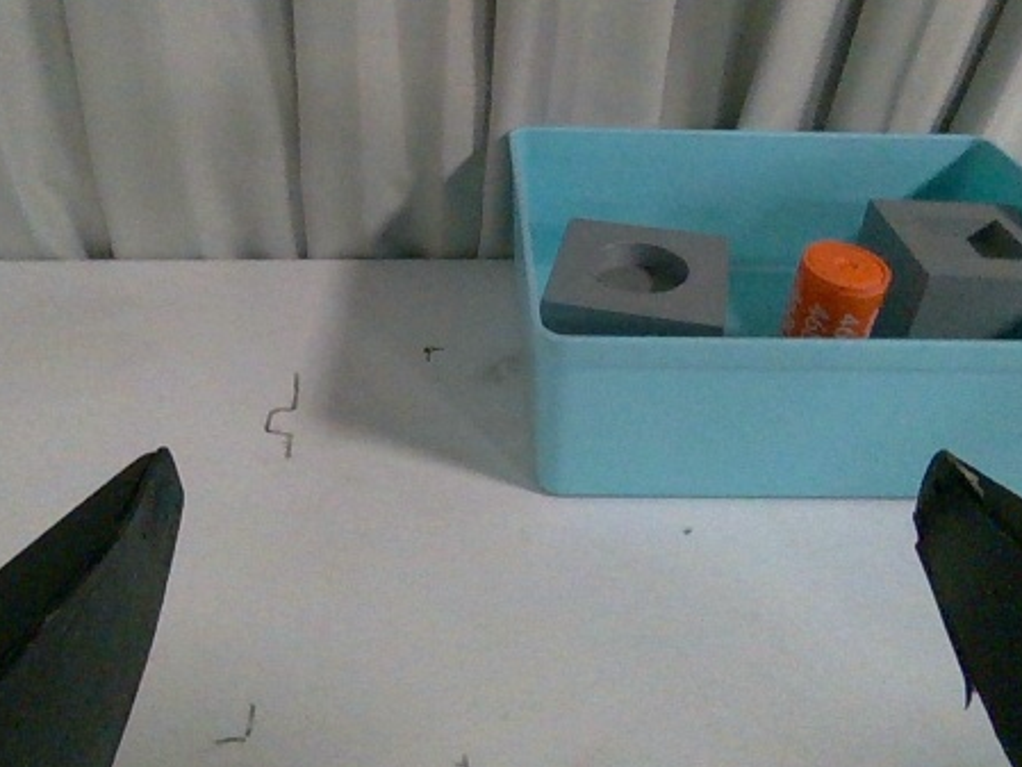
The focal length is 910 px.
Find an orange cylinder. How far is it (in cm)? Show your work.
Position in the image: (841, 285)
Edges: (794, 282), (880, 306)
Size in pixels = √((880 − 794)² + (306 − 282)²) = 89 px
True size ≈ 4.2 cm
Distance from the camera = focal length × true size ÷ size in pixels = 910 × 4.2 ÷ 89 = 42.9 cm
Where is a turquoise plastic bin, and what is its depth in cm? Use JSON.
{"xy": [749, 410], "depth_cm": 41.7}
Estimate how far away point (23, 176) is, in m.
0.586
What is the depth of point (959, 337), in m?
0.495
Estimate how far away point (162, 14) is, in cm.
52.9
